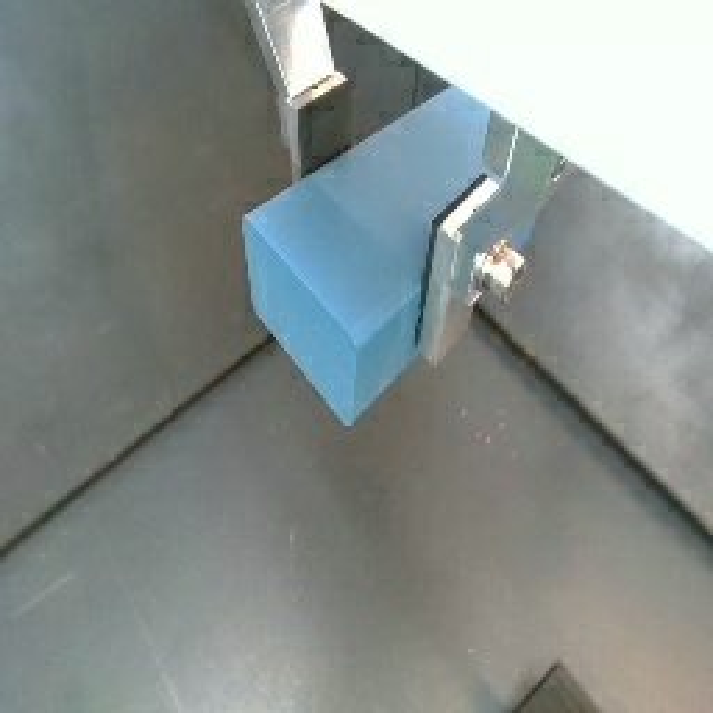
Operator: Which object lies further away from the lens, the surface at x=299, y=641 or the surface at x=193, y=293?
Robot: the surface at x=193, y=293
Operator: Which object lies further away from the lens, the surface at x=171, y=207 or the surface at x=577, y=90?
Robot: the surface at x=171, y=207
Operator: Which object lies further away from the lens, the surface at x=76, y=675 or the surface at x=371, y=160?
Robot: the surface at x=76, y=675
